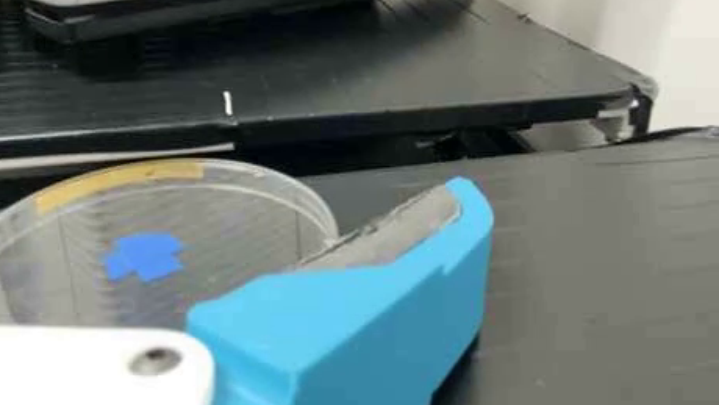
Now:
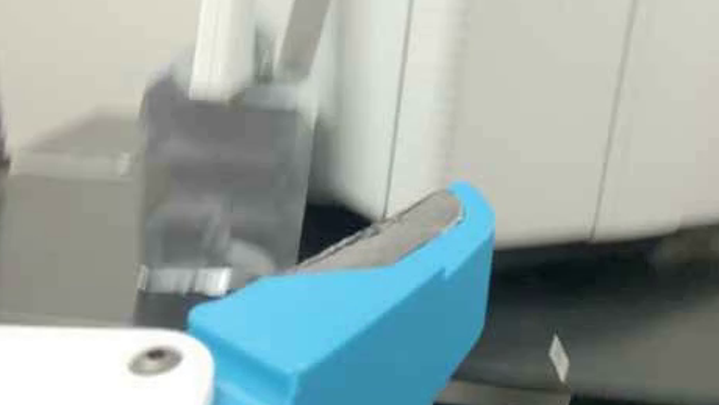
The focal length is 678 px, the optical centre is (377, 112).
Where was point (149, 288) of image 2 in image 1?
out of view
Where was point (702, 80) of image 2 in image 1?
out of view
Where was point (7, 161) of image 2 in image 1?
out of view
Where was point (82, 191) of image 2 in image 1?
out of view
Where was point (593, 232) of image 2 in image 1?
out of view
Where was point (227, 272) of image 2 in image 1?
out of view
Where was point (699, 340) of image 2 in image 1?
[388, 62]
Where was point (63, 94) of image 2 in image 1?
out of view
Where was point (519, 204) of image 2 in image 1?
out of view
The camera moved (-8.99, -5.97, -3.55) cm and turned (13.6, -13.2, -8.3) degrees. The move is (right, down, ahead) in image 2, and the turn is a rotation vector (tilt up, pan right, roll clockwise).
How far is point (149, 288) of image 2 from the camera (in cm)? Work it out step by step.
In image 1: out of view, so can't triangulate
Depth ~ 38.1 cm
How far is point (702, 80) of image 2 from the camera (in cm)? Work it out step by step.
In image 1: out of view, so can't triangulate
Depth ~ 43.3 cm
